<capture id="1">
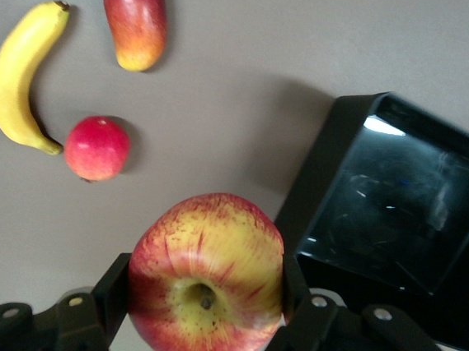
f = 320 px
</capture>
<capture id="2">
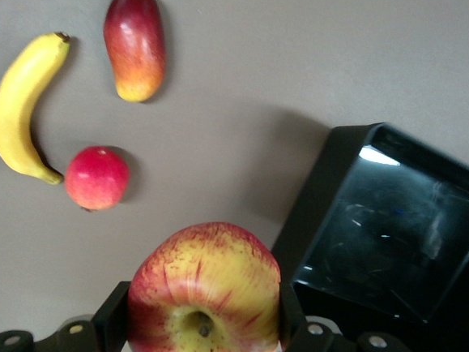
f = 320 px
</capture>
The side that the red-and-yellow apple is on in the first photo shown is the left.
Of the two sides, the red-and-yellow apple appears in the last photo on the left.
